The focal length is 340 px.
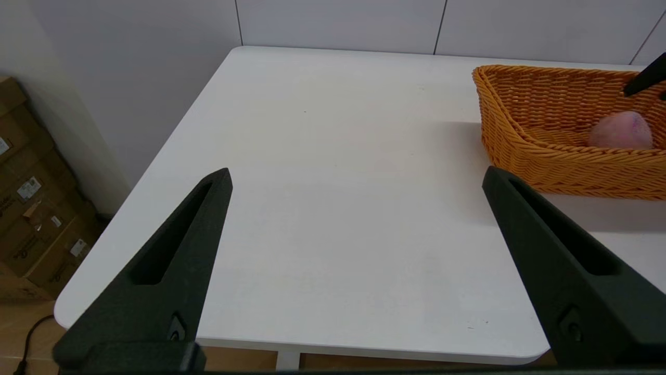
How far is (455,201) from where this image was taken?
38.9cm

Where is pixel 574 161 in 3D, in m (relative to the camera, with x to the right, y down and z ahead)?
(0.239, -0.031, 0.336)

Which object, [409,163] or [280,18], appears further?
[280,18]

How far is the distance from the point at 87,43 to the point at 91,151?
0.44m

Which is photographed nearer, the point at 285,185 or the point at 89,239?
the point at 285,185

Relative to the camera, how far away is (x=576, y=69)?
1.477ft

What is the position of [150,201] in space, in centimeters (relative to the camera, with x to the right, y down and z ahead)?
(-20.5, 1.1, 36.3)

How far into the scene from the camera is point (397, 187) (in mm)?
401

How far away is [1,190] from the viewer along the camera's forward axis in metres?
0.85

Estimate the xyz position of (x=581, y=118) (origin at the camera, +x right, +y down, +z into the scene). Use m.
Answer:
(0.355, -0.107, 0.483)

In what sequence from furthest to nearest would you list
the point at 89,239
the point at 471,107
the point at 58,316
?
the point at 89,239, the point at 471,107, the point at 58,316

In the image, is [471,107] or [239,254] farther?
[471,107]

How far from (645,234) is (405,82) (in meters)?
0.40

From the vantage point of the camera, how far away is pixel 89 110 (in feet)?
2.59

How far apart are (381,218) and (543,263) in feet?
0.91

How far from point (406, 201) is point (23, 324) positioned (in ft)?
4.27

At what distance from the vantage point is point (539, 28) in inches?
25.35

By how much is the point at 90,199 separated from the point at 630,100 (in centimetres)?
145.7

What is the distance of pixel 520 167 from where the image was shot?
1.188ft

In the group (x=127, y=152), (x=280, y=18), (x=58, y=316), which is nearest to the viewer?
(x=58, y=316)

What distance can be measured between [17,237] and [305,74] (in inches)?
37.01

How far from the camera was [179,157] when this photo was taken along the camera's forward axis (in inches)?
16.50

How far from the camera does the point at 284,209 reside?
1.205ft
